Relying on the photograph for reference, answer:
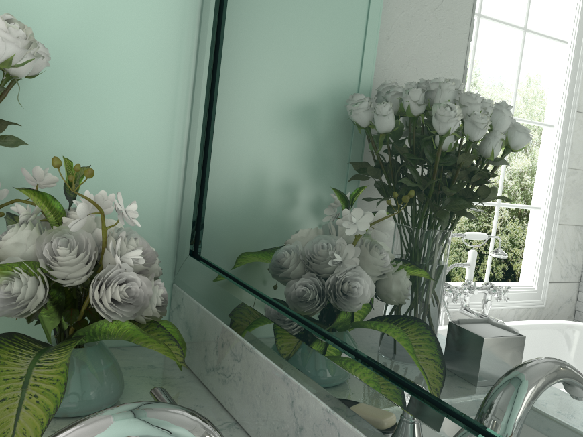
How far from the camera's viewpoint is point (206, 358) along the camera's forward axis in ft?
3.52

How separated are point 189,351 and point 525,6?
874 mm

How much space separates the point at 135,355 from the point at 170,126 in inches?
18.3

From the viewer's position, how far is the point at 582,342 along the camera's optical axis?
0.46m

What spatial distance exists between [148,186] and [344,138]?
22.7 inches

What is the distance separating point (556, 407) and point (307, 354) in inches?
14.1

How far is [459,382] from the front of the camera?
564 mm

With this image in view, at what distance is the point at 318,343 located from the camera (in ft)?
2.48

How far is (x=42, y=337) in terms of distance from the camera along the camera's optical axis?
3.78 feet

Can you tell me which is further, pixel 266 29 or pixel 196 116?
pixel 196 116

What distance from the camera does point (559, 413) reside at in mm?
470

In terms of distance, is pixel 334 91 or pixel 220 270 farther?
pixel 220 270

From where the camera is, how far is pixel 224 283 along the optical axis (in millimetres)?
1021

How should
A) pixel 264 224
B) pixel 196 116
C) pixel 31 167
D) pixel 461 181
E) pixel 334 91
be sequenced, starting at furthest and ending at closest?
pixel 196 116, pixel 31 167, pixel 264 224, pixel 334 91, pixel 461 181

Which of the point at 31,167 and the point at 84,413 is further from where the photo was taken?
the point at 31,167

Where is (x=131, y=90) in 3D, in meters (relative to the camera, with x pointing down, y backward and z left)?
(-0.25, -1.16, 0.31)

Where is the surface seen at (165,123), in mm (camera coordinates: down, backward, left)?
(-192, -1200, 254)

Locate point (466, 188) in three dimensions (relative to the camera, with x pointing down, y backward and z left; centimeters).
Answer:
(-3, -57, -17)

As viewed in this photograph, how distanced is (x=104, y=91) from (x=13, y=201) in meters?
0.28

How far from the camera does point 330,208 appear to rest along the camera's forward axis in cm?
77

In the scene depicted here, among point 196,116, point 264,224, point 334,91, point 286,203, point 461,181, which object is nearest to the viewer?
point 461,181

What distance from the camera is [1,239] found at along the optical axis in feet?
2.97

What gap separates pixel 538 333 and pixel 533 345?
12 millimetres
